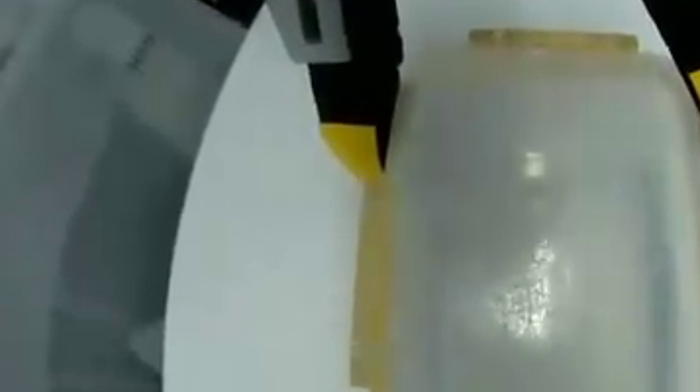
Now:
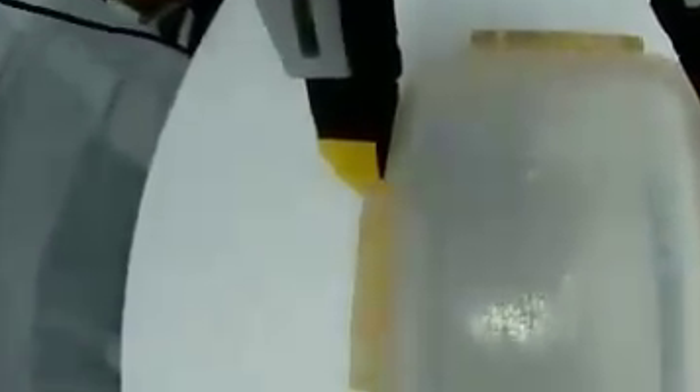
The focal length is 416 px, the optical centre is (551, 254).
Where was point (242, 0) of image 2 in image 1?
out of view
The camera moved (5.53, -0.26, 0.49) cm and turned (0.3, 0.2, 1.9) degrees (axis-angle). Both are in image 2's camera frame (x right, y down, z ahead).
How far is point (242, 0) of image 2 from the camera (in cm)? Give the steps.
Same point in image 1: out of view, so can't triangulate
Depth by eye ≈ 23.2 cm
